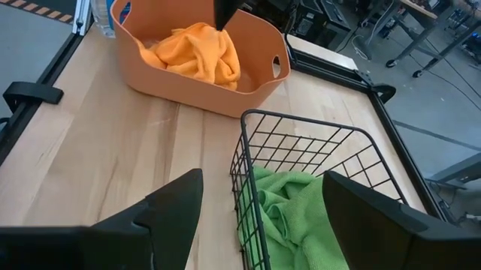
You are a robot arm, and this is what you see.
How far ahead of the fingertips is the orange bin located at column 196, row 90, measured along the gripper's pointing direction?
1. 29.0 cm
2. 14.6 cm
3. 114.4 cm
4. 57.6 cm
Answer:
1
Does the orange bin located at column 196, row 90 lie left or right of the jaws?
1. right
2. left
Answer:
2
